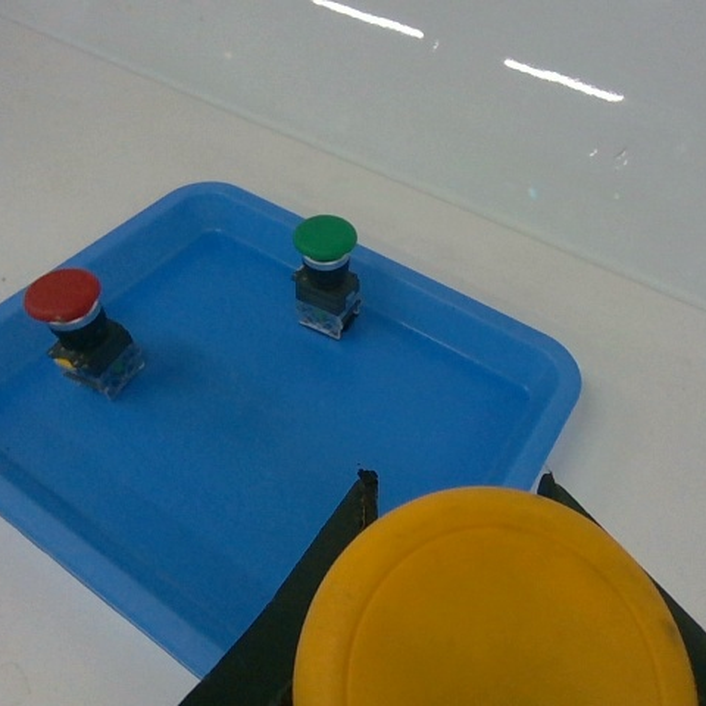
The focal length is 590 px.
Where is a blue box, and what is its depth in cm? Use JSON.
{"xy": [537, 384], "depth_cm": 37.4}
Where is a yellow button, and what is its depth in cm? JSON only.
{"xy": [494, 603], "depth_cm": 6.4}
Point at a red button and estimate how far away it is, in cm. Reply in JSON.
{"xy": [71, 314], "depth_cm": 30.6}
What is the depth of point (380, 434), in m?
0.356
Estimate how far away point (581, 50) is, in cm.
42.9
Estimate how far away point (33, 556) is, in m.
0.301
